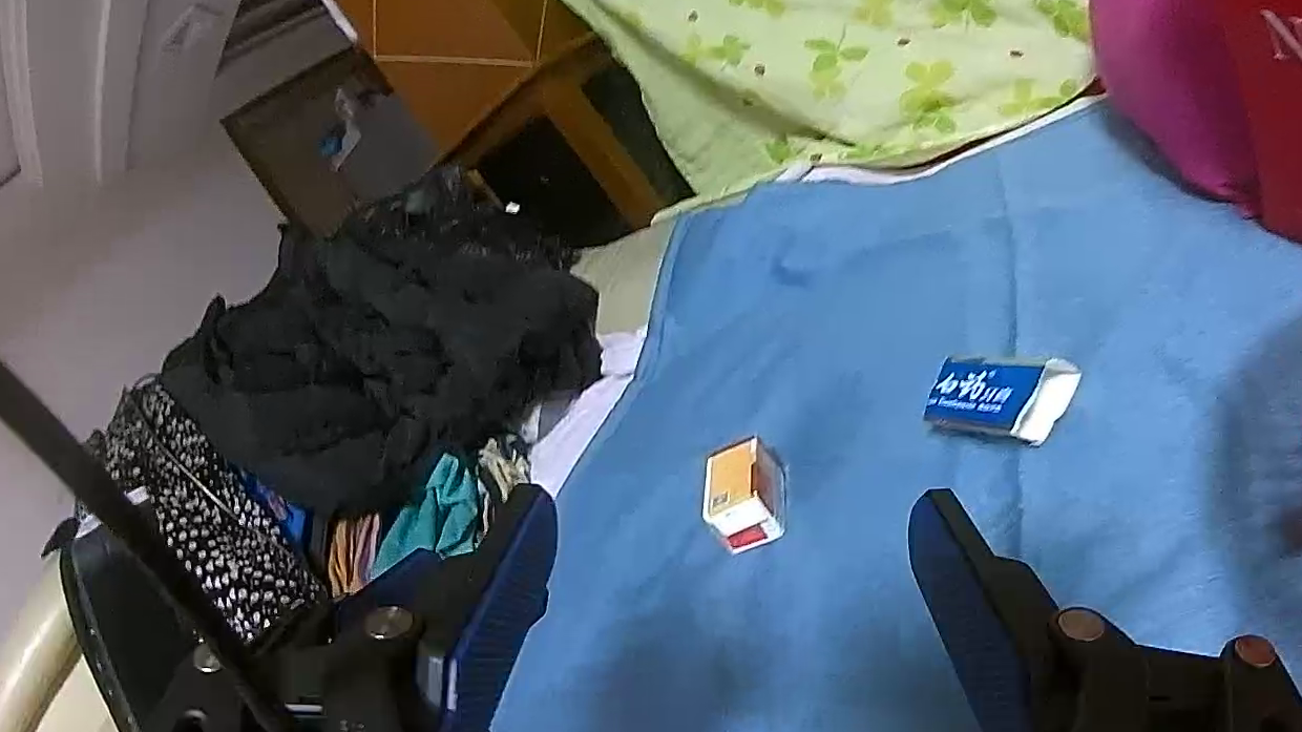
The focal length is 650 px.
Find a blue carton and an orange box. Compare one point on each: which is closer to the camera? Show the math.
Blue carton: pixel (1001, 398), depth ≈ 38.1 cm
Orange box: pixel (743, 493), depth ≈ 46.4 cm
Comparison: 38.1 < 46.4
Answer: blue carton
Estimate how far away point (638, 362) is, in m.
0.882
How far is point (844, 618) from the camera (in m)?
0.373
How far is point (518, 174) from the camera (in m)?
1.310
